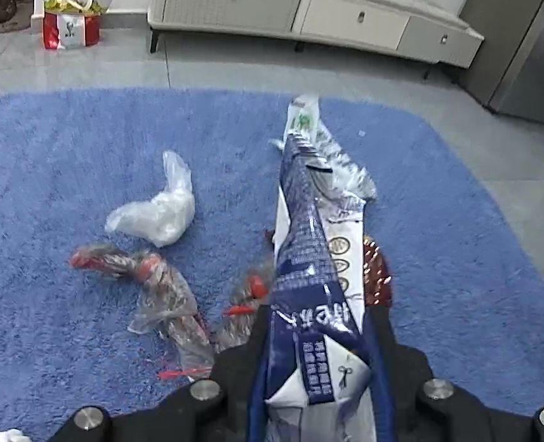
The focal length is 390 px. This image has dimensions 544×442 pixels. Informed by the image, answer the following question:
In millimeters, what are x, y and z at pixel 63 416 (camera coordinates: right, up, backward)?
(-126, -113, -184)

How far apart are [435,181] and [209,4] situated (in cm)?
139.8

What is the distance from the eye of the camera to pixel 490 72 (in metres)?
1.905

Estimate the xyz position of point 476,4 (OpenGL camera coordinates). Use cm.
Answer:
(122.6, 135.8, -189.8)

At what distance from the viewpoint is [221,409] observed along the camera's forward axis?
0.259ft

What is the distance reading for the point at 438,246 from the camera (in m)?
0.347

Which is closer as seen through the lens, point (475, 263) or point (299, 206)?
point (299, 206)

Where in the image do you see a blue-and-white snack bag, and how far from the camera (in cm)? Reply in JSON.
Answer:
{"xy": [311, 293], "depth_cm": 10.7}

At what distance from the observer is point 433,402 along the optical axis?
0.072m

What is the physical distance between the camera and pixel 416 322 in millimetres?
282

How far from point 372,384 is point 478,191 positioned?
40.6 centimetres

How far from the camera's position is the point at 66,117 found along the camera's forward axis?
36.1 centimetres

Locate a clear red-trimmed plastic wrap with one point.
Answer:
[157, 293]

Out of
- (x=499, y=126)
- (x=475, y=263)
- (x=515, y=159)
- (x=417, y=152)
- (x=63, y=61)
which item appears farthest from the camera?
(x=499, y=126)

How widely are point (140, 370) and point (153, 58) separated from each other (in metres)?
1.547

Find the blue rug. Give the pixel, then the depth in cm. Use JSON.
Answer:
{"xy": [9, 293], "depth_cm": 22.6}

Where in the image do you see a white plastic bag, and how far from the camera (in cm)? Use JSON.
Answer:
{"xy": [157, 215], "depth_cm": 26.6}

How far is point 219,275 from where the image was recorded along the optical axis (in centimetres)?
28.0

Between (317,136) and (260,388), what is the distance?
0.996 feet

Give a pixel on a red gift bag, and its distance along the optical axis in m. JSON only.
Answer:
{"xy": [70, 7], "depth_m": 1.302}

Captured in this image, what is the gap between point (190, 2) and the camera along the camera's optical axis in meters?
1.396

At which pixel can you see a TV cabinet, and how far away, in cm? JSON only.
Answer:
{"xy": [301, 5], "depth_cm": 154.3}

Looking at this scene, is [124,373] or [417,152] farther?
[417,152]
